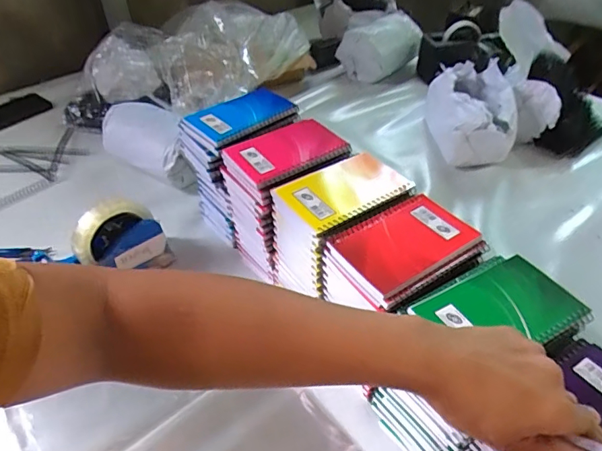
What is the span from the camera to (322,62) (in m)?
1.143

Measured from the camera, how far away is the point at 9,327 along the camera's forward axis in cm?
22.4

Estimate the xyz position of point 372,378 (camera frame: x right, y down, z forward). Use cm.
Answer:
(4.4, 9.4, 28.3)

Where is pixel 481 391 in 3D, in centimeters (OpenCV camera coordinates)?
(10.8, 10.0, 27.7)

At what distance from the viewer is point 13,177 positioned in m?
0.812

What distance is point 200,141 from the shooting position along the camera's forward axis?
2.027ft

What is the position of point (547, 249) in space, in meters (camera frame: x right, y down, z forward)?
(0.359, 0.035, 0.673)

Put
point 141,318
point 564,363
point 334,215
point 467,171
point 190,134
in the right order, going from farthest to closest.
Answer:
point 467,171 → point 190,134 → point 334,215 → point 564,363 → point 141,318

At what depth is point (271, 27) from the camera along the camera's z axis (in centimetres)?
102.9

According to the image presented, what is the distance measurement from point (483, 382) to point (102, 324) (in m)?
0.226

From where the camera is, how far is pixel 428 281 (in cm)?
42.1

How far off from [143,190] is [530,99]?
704mm

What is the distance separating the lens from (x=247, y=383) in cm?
29.0

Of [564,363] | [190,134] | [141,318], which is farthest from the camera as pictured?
[190,134]

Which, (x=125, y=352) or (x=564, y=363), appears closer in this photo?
(x=125, y=352)

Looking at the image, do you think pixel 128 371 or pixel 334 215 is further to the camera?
pixel 334 215

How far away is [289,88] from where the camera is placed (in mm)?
1078

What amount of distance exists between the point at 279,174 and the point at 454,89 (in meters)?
0.471

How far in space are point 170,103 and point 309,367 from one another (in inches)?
25.72

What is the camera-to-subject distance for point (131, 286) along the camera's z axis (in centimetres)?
28.0

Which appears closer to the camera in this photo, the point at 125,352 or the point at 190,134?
the point at 125,352

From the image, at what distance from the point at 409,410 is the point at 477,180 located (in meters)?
0.482

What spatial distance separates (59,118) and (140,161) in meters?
0.278
